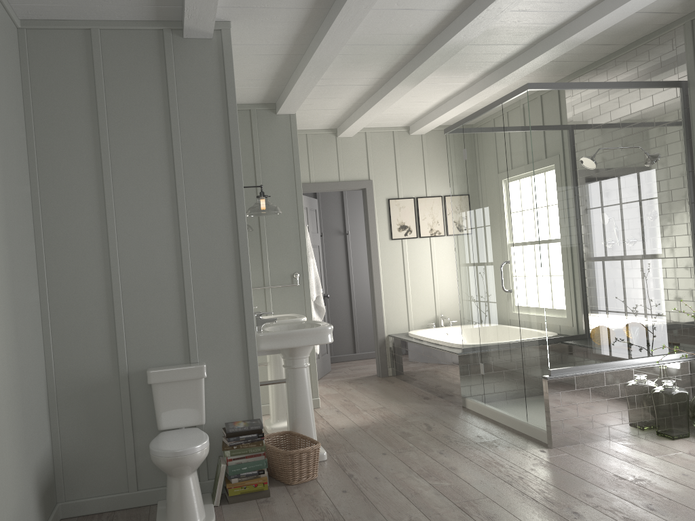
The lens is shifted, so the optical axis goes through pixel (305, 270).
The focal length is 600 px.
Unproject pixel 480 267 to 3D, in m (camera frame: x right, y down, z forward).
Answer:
(1.36, -0.02, 4.67)

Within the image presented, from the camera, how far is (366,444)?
4264 mm

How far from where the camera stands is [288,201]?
544cm

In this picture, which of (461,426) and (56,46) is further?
(461,426)

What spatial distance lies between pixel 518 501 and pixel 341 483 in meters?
1.00

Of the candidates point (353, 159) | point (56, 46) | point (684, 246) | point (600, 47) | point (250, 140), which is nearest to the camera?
point (56, 46)

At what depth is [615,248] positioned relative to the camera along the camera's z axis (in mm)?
4012

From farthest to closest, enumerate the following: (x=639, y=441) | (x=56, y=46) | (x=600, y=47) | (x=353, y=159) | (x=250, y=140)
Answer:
1. (x=353, y=159)
2. (x=250, y=140)
3. (x=600, y=47)
4. (x=639, y=441)
5. (x=56, y=46)

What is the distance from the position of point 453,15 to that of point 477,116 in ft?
3.17

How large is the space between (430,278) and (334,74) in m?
2.91

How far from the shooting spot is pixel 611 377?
3.94 metres

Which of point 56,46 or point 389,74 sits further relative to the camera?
point 389,74

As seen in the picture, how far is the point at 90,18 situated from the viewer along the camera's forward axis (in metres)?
3.38

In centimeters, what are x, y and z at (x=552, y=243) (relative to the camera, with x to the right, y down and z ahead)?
(161, -17, 391)

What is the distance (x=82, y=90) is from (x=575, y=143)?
122 inches

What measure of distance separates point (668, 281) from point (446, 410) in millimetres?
1931

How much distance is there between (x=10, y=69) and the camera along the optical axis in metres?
3.09

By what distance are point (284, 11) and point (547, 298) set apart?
2425 mm

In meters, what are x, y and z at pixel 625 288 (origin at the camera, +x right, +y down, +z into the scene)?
(2.15, 0.13, 4.02)

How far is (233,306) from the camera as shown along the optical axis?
11.7 feet

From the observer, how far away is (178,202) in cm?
349

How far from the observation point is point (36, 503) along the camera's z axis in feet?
9.56

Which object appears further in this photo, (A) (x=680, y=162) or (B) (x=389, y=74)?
(B) (x=389, y=74)
